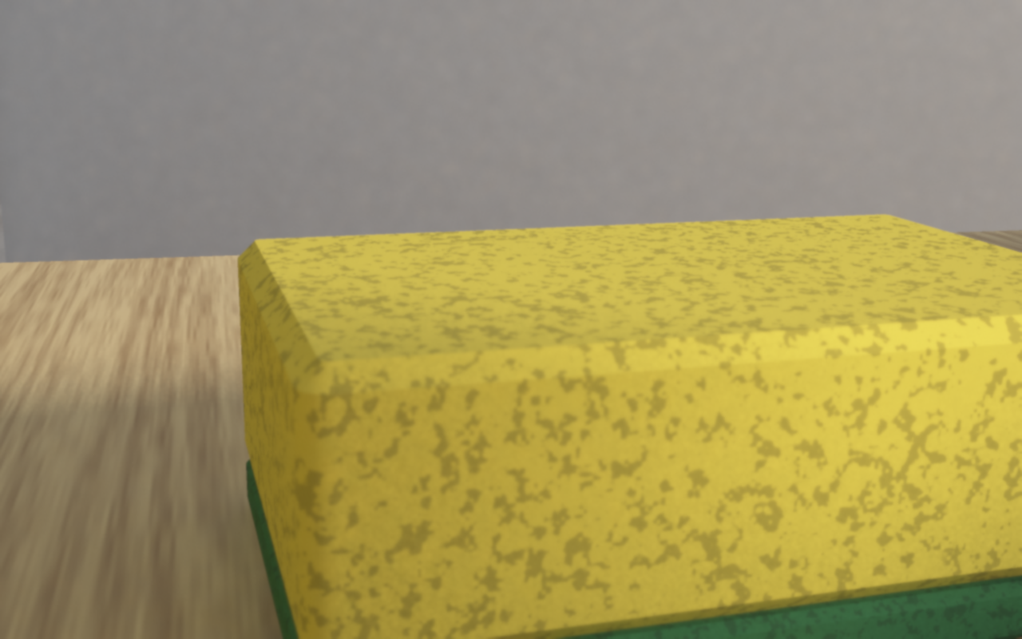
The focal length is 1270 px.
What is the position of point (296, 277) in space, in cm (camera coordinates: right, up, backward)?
(-2.1, 0.4, -12.5)

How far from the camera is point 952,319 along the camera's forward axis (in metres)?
0.112

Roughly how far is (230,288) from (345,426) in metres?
0.174

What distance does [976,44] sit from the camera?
2605mm

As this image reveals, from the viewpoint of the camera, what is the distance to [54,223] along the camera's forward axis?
3395 mm

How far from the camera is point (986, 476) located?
0.114 m

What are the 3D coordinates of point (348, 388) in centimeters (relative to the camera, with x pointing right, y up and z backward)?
(-1.2, -0.5, -9.5)

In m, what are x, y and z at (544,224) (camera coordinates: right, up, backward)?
(0.080, 0.222, -2.977)

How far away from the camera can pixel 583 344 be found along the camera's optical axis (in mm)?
102

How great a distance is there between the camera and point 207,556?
13.7 cm

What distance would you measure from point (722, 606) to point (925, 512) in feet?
0.068

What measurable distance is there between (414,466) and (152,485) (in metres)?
0.070

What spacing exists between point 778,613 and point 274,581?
1.88 inches

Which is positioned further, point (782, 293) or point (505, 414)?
point (782, 293)

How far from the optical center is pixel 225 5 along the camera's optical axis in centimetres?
309.7

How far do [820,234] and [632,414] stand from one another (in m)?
0.059

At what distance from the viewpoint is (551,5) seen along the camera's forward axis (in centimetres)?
285.4

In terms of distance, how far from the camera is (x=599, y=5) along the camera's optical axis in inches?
111.07

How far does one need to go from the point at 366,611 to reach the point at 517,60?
287.3cm
